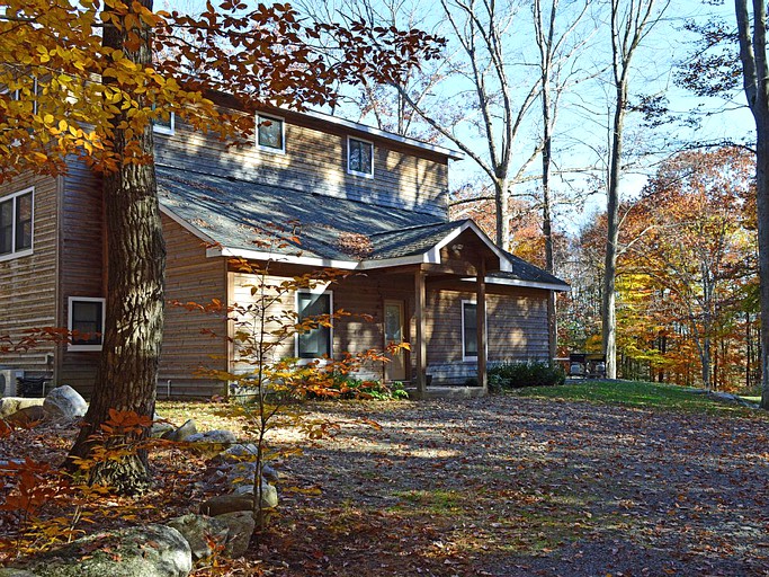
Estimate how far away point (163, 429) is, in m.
8.422
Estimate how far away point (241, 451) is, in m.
6.869
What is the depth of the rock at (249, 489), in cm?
572.7
